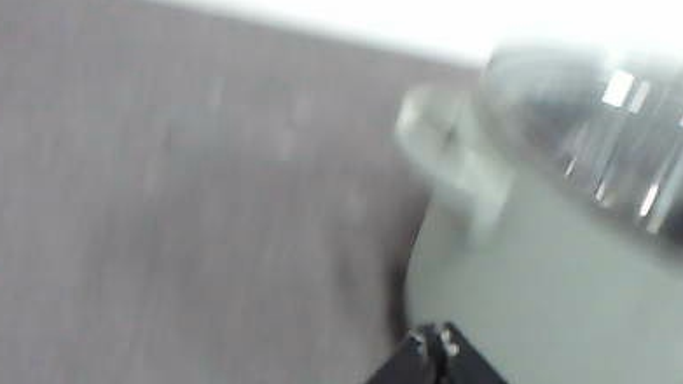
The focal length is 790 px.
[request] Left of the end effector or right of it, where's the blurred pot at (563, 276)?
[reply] Right
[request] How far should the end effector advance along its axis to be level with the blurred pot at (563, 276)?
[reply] 5.8 inches
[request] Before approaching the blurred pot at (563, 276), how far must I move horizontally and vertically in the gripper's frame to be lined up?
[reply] 1.9 inches right; 2.4 inches down
